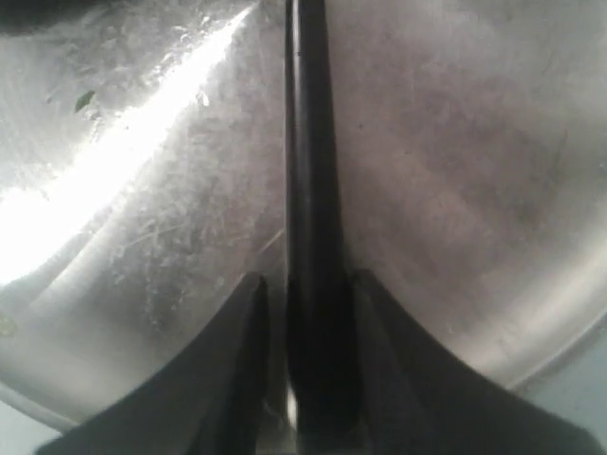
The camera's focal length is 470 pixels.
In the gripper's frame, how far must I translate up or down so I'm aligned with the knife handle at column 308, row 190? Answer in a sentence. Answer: The gripper should go 3.4 centimetres up.
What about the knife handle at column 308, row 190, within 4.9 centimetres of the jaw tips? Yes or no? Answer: Yes
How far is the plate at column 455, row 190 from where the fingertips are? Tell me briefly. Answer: Around 5.5 centimetres to the plate at column 455, row 190.
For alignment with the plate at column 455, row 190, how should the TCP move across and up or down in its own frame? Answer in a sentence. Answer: It's 3.9 centimetres right and 3.4 centimetres up.
